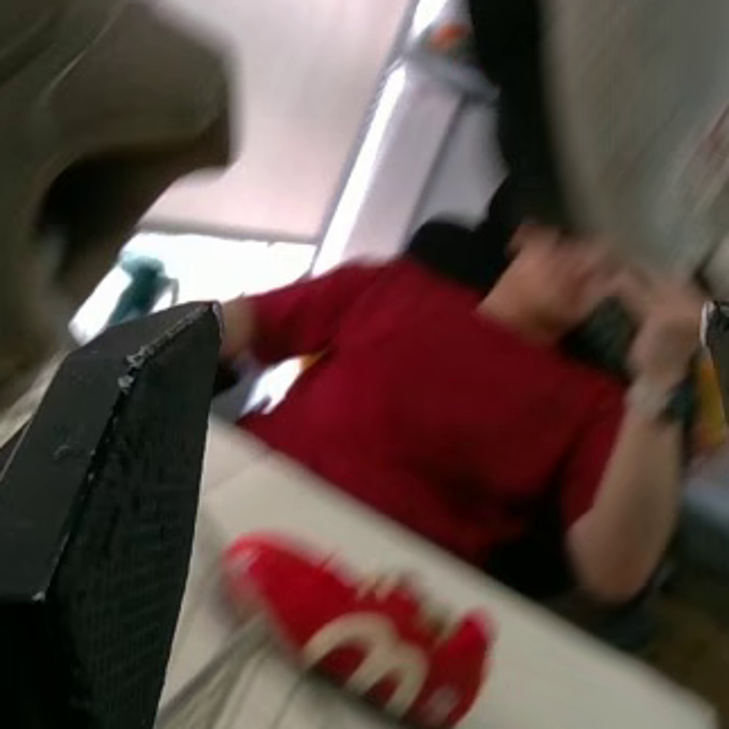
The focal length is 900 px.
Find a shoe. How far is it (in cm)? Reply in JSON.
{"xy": [372, 635], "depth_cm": 47.9}
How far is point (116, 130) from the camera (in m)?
0.204
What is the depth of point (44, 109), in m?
0.196
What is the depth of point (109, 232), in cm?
23.8
